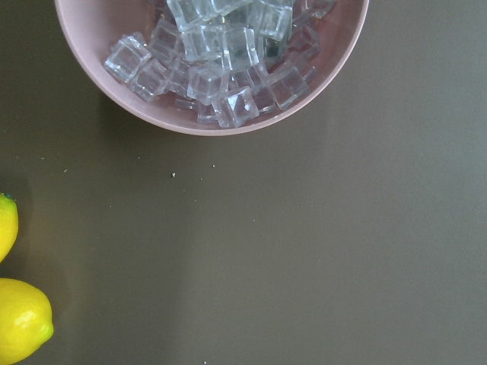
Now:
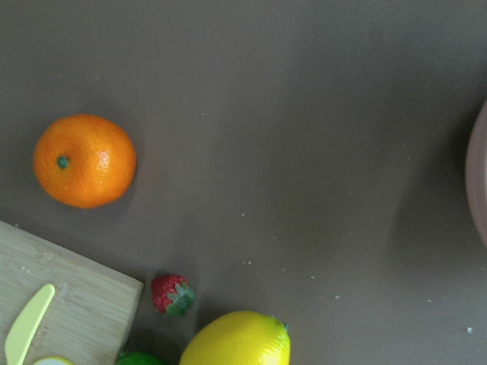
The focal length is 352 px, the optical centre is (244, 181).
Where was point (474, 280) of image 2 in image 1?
[171, 134]
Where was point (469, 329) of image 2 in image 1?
[174, 174]
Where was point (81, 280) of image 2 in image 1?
out of view
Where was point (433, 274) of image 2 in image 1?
[139, 135]
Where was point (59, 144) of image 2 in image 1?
out of view
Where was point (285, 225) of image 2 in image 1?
[12, 117]
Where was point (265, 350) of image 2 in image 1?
out of view
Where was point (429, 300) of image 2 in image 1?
[140, 157]
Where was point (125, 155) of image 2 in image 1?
out of view
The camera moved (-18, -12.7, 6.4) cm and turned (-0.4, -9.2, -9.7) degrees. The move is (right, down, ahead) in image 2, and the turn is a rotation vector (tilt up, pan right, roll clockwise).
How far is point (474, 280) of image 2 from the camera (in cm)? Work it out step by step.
In image 1: (171, 134)
Lens distortion: small
Without the rotation = (171, 134) rotated by (0.4, 9.2, 9.7) degrees = (237, 126)
Parallax in x = 237 − 474 = -237 px
Pixels from centre = 237 − 244 = -7 px
Depth = (focal length × move right − pixels from centre × move ahead) / parallax = (352 × (-18) − (-7) × 6.4) / (-237) = (-6336 − (-44.8)) / (-237) = -6291.2 / (-237) = 26.5 cm
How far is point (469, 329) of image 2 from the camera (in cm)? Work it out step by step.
In image 1: (174, 174)
Lens distortion: small
Without the rotation = (174, 174) rotated by (0.4, 9.2, 9.7) degrees = (233, 165)
Parallax in x = 233 − 469 = -236 px
Pixels from centre = 233 − 244 = -11 px
Depth = (focal length × move right − pixels from centre × move ahead) / parallax = (352 × (-18) − (-11) × 6.4) / (-236) = (-6336 − (-70.4)) / (-236) = -6265.6 / (-236) = 26.5 cm
